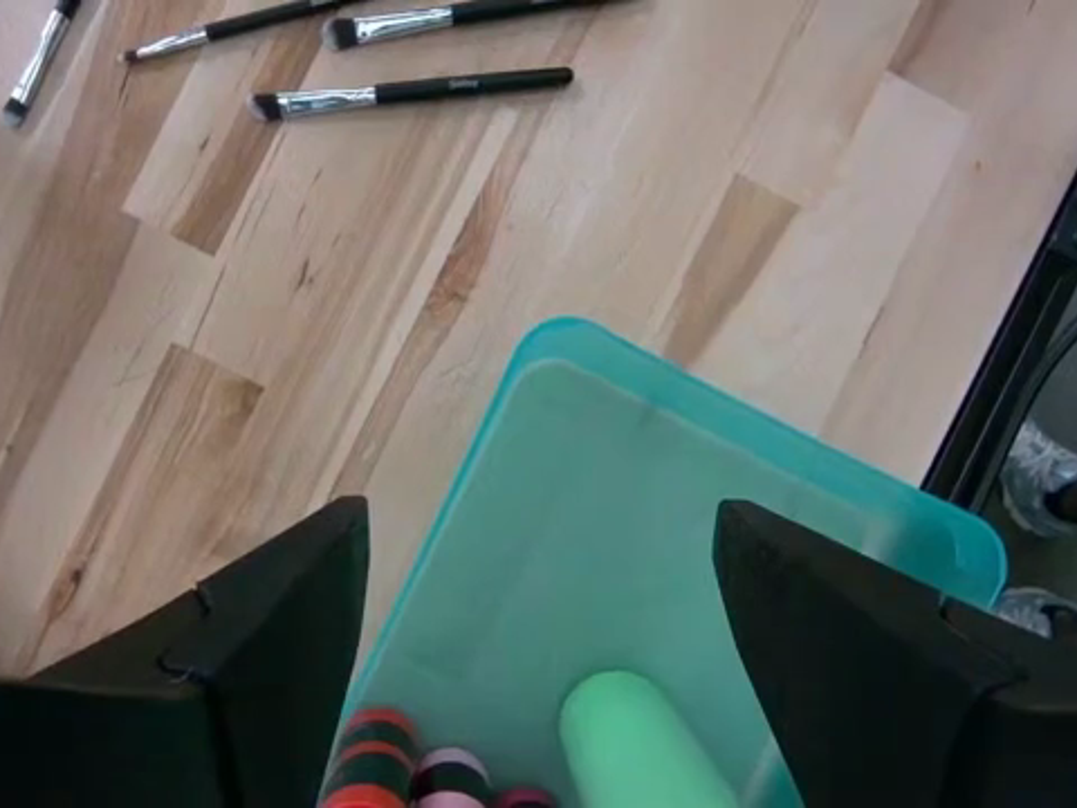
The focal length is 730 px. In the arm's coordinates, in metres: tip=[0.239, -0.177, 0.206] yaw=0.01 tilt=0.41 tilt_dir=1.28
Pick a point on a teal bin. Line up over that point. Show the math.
Teal bin: pixel (694, 539)
Where the gripper would land: (438, 475)
Gap right in the image ~ 0.110 m
Gap up in the image ~ -0.029 m
Image right, in the arm's axes = (cos(yaw), sin(yaw)) = (cos(0.01), sin(0.01)) = (1.000, 0.010)
Image up, in the arm's axes = (-sin(yaw), cos(yaw)) = (-0.010, 1.000)
Move = gap right * image right + gap up * image up = 0.110 * (1.000, 0.010) + (-0.029) * (-0.010, 1.000) = (0.110, -0.028) m
Goal = tip + move = (0.239, -0.177) + (0.110, -0.028) = (0.349, -0.205) m
Distance to move = sqrt(0.110**2 + (-0.028)**2) = 0.114 m
Lined up to begin with (within 0.02 m)? 0.114 >= 0.02, so no
